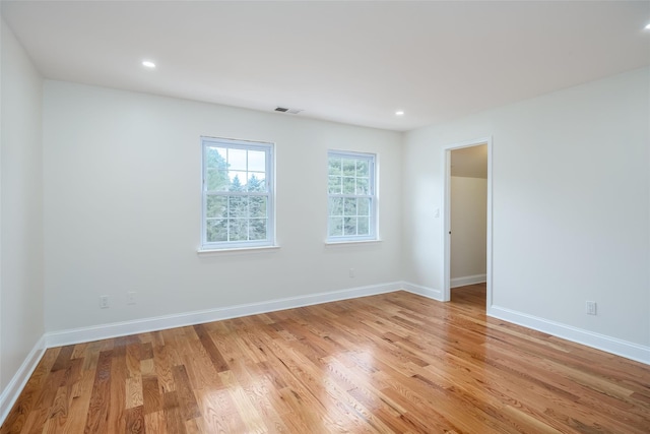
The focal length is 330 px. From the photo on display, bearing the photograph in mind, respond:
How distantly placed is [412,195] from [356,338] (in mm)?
2591

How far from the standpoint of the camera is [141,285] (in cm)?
341

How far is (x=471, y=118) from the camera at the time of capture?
13.7 feet

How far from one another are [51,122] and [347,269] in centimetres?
371

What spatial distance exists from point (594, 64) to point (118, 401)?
14.5 ft

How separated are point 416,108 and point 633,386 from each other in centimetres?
317

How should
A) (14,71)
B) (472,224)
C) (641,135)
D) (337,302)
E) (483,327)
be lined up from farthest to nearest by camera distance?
(472,224) → (337,302) → (483,327) → (641,135) → (14,71)

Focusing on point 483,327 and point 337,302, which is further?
point 337,302

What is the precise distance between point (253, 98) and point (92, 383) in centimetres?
292

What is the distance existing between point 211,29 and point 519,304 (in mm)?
3981

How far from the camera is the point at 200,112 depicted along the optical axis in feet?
12.1

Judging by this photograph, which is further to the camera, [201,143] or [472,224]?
[472,224]

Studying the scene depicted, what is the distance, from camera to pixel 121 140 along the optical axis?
3314mm

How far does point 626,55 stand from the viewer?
8.34ft

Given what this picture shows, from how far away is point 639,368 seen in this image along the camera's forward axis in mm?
2652

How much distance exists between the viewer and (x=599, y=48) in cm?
242

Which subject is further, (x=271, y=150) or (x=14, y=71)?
(x=271, y=150)

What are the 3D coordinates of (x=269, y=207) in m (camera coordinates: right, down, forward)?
(-0.71, -0.12, 4.19)

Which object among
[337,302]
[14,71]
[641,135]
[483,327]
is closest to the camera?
[14,71]

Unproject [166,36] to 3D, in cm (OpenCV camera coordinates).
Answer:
(-111, -126, 228)

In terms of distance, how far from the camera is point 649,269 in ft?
9.04

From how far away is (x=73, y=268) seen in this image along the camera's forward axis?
313cm

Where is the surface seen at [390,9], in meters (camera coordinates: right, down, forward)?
(0.39, -1.24, 1.97)
